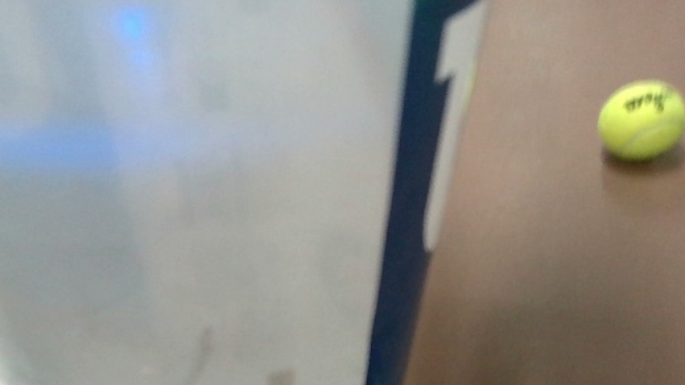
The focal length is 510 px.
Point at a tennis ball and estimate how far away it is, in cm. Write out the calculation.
Pixel: (644, 115)
Endpoints: (626, 85), (660, 154)
Size in pixels = √((660 − 626)² + (154 − 85)²) = 77 px
Actual size ≈ 7.2 cm
Distance from the camera = focal length × actual size ÷ size in pixels = 510 × 7.2 ÷ 77 = 47.7 cm
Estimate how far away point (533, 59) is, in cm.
69.6
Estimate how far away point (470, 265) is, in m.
0.462
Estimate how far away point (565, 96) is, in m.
0.609
